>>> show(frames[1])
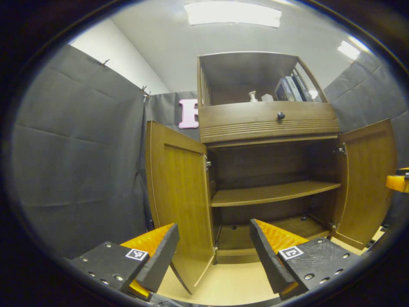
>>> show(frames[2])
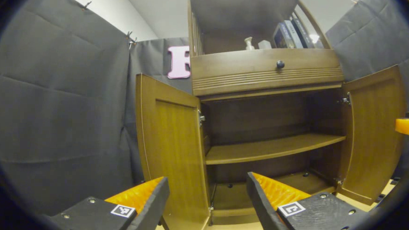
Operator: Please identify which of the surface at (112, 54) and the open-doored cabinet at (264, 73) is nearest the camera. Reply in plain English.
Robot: Between the surface at (112, 54) and the open-doored cabinet at (264, 73), the one more in the foreground is the open-doored cabinet at (264, 73).
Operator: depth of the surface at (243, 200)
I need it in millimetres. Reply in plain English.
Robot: Looking through the camera, the surface at (243, 200) is about 591 millimeters away.
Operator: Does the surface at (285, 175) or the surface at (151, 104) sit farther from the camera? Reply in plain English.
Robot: Depth comparison of the surface at (285, 175) and the surface at (151, 104): the farther is the surface at (285, 175).
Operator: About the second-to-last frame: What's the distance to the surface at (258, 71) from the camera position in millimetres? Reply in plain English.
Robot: The distance between the lens and the surface at (258, 71) is 712 millimeters.
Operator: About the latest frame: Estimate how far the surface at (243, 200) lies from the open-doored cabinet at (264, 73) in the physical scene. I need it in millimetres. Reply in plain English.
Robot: The segment joining the open-doored cabinet at (264, 73) and the surface at (243, 200) has a length of 641 millimeters.
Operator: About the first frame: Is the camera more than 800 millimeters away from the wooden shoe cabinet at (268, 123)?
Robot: No
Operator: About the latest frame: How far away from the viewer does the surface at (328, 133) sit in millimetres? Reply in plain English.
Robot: Looking through the camera, the surface at (328, 133) is about 516 millimeters away.
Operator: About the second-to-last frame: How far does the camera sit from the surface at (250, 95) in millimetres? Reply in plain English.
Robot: The range from the camera to the surface at (250, 95) is 727 millimeters.
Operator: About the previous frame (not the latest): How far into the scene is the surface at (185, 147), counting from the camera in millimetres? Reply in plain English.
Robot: The surface at (185, 147) lies at roughly 305 millimeters from the camera.
